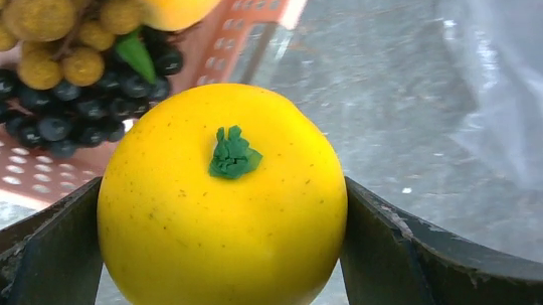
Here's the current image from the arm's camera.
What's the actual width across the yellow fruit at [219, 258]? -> about 7.3 cm
